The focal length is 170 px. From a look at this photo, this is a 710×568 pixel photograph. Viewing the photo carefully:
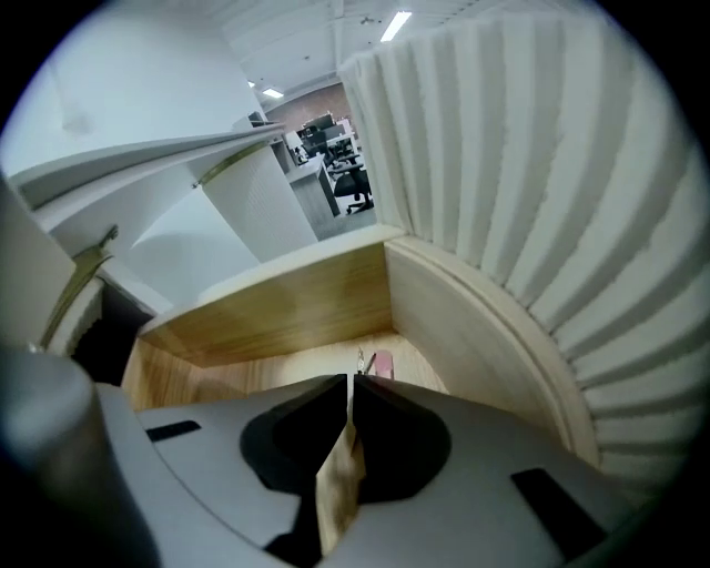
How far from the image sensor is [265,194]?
18.89 inches

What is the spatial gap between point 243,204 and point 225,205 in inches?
2.51

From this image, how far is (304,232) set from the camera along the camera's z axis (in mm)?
686

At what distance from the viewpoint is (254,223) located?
523 mm

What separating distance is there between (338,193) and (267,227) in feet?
3.623

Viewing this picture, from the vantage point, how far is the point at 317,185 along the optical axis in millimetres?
1217

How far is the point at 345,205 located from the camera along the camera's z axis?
2072mm

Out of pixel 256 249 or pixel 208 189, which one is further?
pixel 256 249

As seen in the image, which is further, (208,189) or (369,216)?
(369,216)

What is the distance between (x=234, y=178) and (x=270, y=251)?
298mm

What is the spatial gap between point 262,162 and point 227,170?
0.108 metres

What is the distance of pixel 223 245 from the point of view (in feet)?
2.570

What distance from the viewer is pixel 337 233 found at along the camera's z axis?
4.279ft

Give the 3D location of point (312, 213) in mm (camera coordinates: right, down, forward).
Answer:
(-346, -692, 1387)

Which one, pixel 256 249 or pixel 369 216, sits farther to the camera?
pixel 369 216

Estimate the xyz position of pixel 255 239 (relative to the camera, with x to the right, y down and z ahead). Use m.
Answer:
(-0.360, -0.200, 0.571)

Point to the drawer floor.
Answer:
(277, 366)

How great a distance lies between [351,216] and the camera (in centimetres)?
141.7
